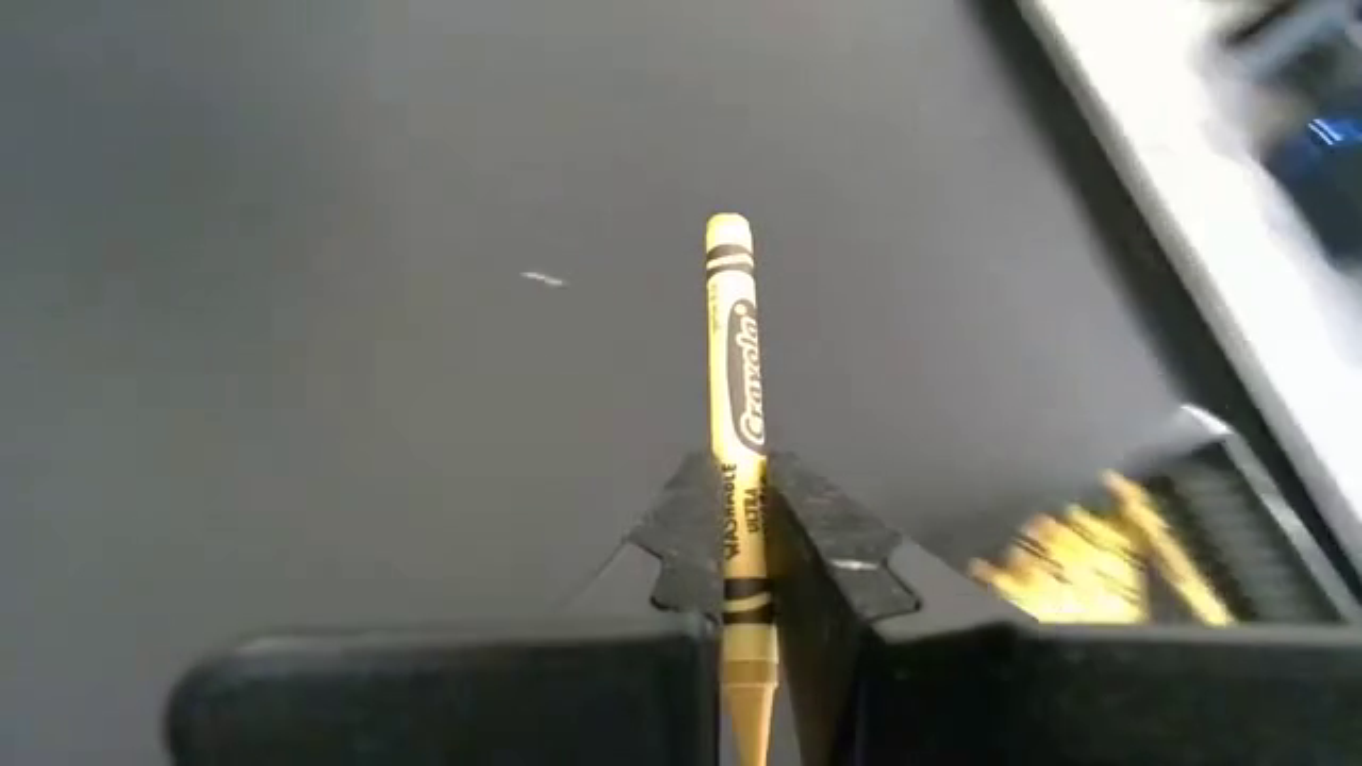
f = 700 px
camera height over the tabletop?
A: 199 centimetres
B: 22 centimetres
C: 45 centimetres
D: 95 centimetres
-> B: 22 centimetres
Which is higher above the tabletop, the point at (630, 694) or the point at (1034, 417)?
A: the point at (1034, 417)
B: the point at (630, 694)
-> B: the point at (630, 694)
